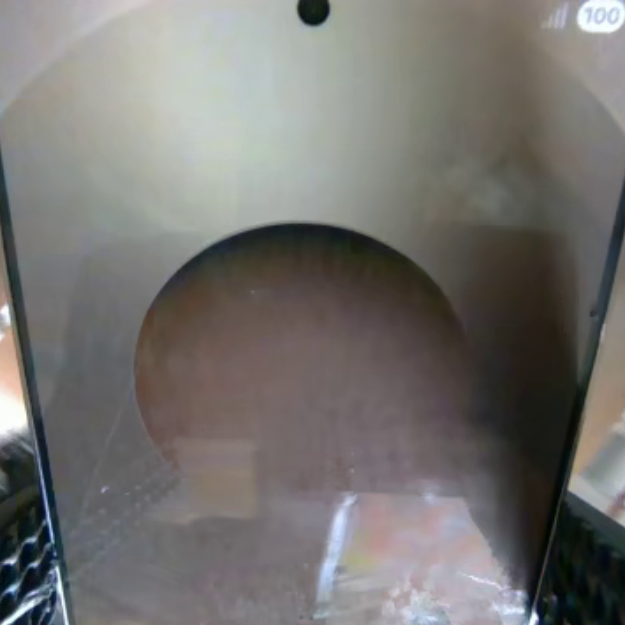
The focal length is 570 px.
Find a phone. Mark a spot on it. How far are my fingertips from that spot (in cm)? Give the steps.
Where the fingertips would meet: pixel (296, 520), depth ~ 9.5 cm
Phone: pixel (316, 182), depth ~ 7.2 cm
Forward = object depth - fingertip depth = 7.2 - 9.5 = -2.3 cm
Right of the fingertips ~ 0.3 cm
Down from the fingertips ~ -5.1 cm
Straight-line distance = sqrt(forward**2 + right**2 + down**2) = sqrt((-2.3)**2 + 0.3**2 + (-5.1)**2) = 5.6 cm
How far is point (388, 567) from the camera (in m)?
0.092
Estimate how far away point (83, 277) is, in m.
0.077
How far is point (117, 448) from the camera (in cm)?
8.6
